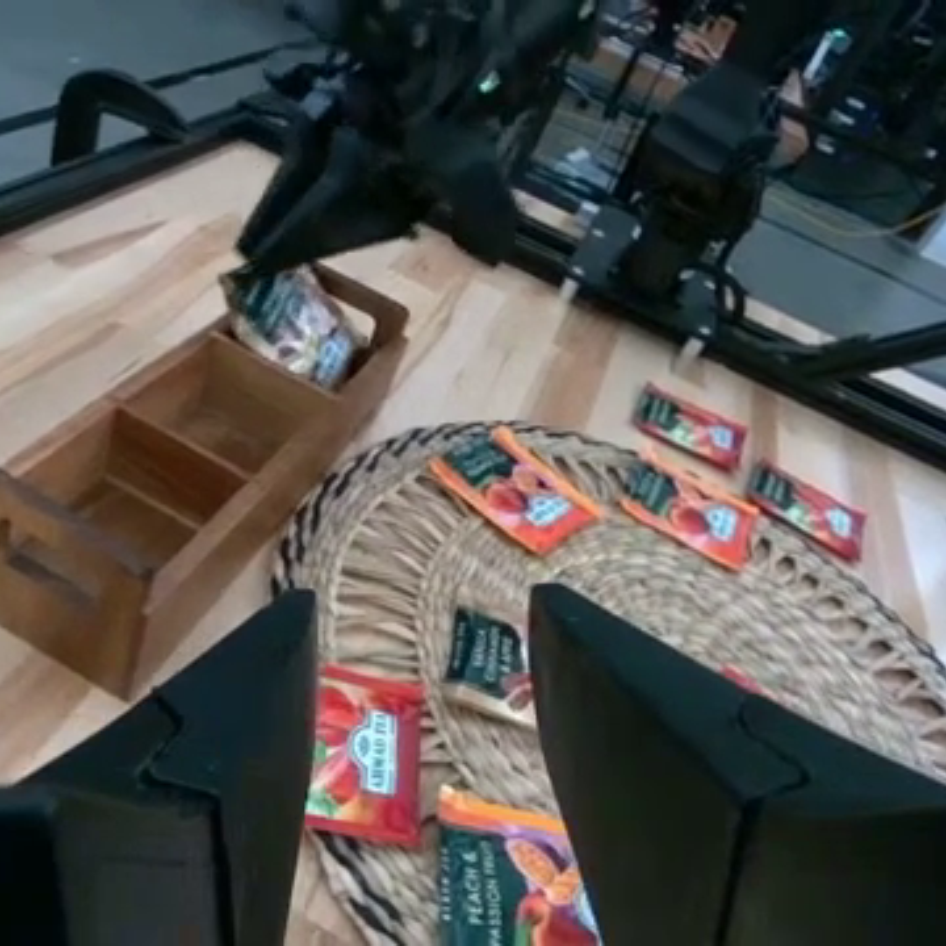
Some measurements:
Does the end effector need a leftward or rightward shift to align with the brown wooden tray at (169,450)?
left
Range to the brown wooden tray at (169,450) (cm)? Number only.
34.3
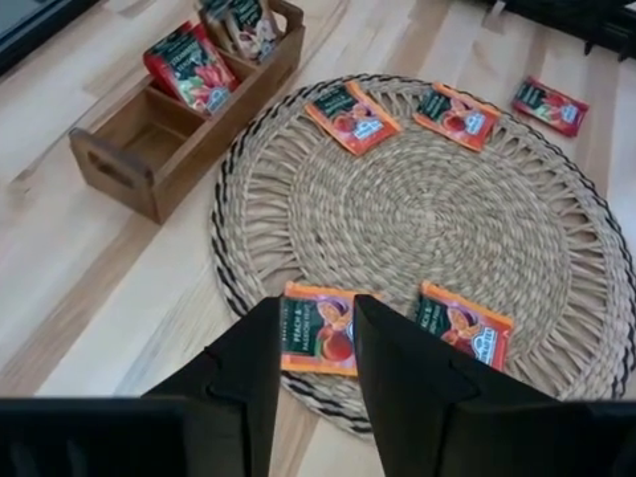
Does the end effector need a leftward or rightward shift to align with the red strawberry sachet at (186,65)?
left
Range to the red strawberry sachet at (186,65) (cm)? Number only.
36.4
